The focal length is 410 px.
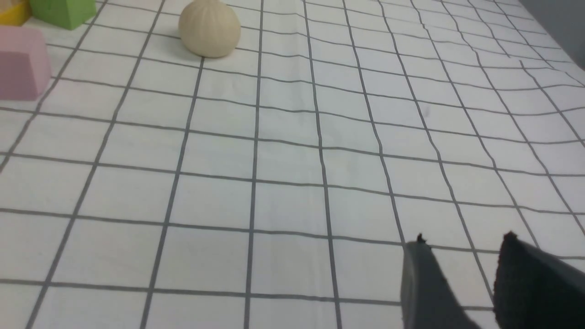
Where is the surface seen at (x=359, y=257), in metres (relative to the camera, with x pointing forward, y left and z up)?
(0.246, -0.035, -0.051)

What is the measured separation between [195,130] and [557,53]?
0.458 m

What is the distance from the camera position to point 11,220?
0.722ft

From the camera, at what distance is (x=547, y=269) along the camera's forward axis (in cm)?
9.5

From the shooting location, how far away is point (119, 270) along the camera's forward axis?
0.699 ft

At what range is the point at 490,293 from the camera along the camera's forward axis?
0.246 metres

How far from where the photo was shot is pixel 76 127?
27.4 cm

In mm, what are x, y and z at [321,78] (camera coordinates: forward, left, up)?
(371, -18, 83)

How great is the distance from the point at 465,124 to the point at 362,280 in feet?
0.652

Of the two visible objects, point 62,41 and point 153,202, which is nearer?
point 153,202

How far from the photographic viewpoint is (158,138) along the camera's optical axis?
282 millimetres

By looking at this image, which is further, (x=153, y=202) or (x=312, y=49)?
(x=312, y=49)

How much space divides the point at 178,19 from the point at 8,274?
27.3cm

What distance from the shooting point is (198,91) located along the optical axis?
324 millimetres

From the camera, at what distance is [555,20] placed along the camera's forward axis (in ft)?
1.886

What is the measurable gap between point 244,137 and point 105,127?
92 millimetres

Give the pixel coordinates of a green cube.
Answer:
(64, 11)

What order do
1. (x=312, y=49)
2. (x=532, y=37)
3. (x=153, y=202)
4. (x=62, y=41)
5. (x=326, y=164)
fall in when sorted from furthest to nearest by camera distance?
(x=532, y=37), (x=312, y=49), (x=62, y=41), (x=326, y=164), (x=153, y=202)

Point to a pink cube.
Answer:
(23, 62)
